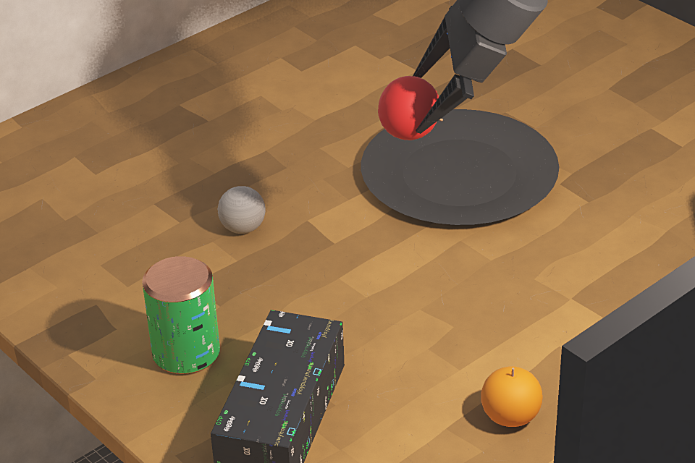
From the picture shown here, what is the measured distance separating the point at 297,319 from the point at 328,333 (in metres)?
0.04

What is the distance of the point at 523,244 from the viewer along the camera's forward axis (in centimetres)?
191.2

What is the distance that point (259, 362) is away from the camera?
1.67 m

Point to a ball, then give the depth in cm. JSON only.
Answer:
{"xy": [241, 210], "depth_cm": 190.4}

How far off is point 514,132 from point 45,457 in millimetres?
932

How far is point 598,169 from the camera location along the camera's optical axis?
202.4 cm

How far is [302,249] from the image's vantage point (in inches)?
75.43

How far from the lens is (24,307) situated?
184.6 centimetres

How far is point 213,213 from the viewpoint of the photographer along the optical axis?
6.483 feet

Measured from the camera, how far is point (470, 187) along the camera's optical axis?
2.00 m

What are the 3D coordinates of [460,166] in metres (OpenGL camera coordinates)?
(0.141, 0.081, -2.030)

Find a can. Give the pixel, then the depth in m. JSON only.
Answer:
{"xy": [181, 315], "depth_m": 1.695}

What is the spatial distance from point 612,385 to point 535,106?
1156 mm

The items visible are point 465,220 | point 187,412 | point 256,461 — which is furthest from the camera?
point 465,220

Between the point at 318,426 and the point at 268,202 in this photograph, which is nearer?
the point at 318,426

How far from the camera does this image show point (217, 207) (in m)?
1.99

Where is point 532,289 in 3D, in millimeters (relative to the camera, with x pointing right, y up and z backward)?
(210, -66, -1846)

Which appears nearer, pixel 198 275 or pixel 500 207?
pixel 198 275

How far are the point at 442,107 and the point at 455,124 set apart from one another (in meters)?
0.47
